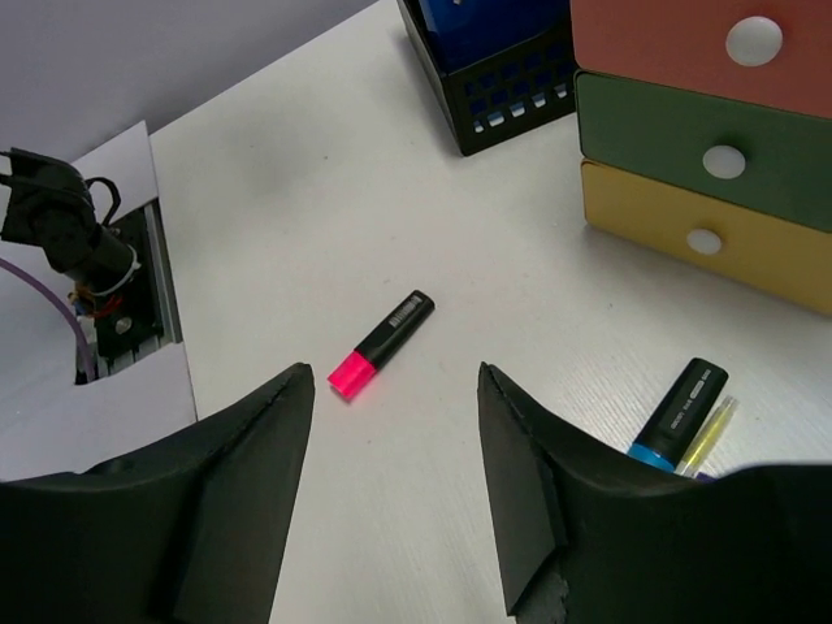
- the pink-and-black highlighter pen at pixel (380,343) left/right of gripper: left
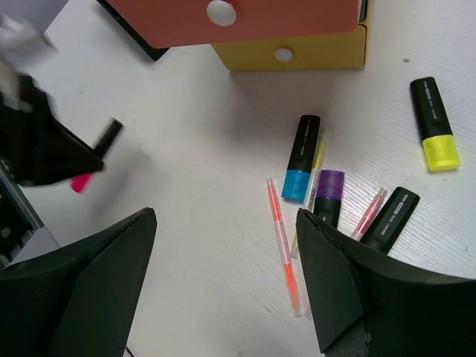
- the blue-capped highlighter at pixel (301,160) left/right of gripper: right
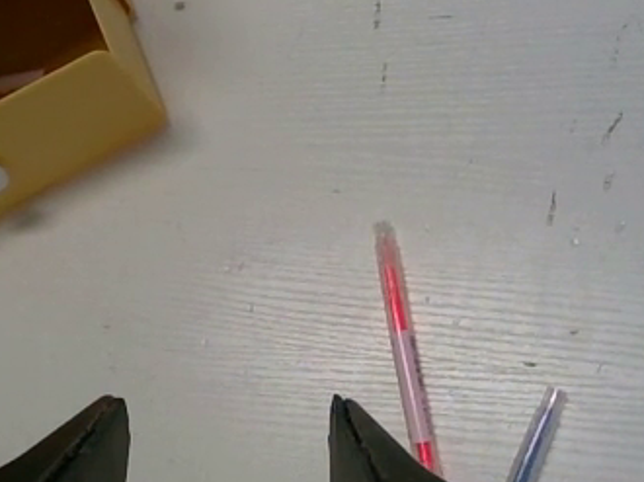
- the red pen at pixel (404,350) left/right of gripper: right
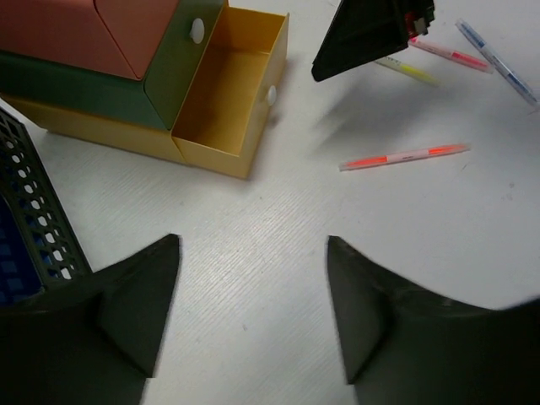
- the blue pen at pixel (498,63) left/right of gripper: right
